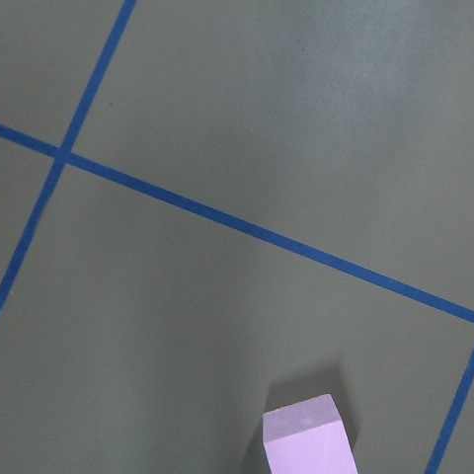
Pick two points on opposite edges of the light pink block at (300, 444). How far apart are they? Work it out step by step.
Real size ≈ 6.0 cm
Edges: (266, 455), (345, 432)
Size in pixels = √((345 − 266)² + (455 − 432)²) = 82 px
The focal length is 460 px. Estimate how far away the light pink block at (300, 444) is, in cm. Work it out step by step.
Depth = focal length × real size / size in pixels = 460 × 6.0 / 82 = 33.7 cm
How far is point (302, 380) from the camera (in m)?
0.396
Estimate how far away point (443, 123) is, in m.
0.401
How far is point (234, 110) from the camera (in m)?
0.397
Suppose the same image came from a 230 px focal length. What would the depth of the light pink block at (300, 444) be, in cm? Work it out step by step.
Depth = focal length × real size / size in pixels = 230 × 6.0 / 82 = 16.8 cm
